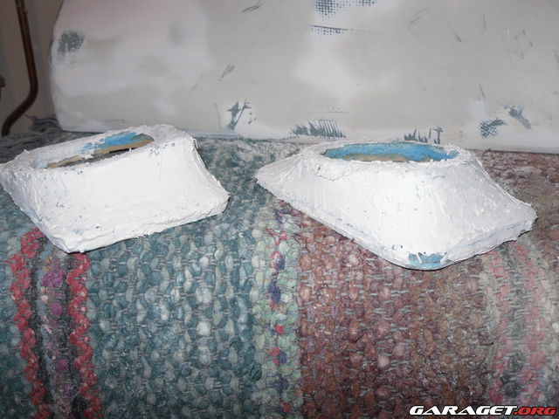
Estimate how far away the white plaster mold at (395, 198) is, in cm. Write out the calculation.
Opposite edges: (290, 204), (532, 206)
Real size ≈ 25.0 cm
Size in pixels = sqrt((532 - 290)^2 + (206 - 204)^2) = 242 px
Focal length ≈ 570 px
Distance from the camera = focal length * real size / size in pixels = 570 * 25.0 / 242 = 58.9 cm
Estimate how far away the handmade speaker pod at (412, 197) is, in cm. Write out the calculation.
Opposite edges: (290, 204), (531, 206)
Real size ≈ 25.0 cm
Size in pixels = sqrt((531 - 290)^2 + (206 - 204)^2) = 241 px
Distance from the camera = focal length * real size / size in pixels = 570 * 25.0 / 241 = 59.1 cm
